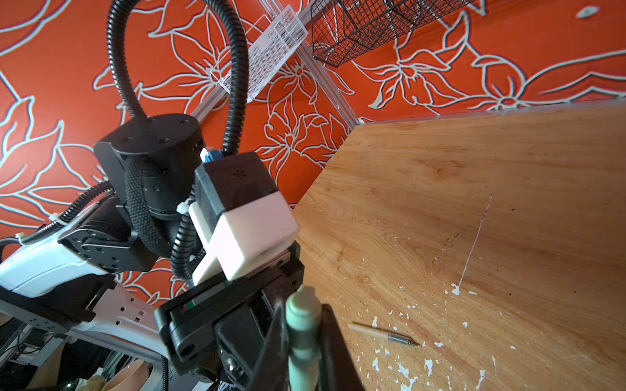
(1) How far is the point at x=82, y=162 from where the picture was taken?
Solution: Approximately 564 mm
(2) How far is the cap at x=303, y=328 from where the picture was taken?
Solution: Approximately 81 mm
(3) How far is the point at x=48, y=227 from where the picture was taken?
Solution: Approximately 206 mm
(4) How far is the point at x=332, y=252 from where the picture was taken?
Solution: Approximately 579 mm
(5) How far is the point at x=132, y=230 from where the picture was taken?
Solution: Approximately 193 mm
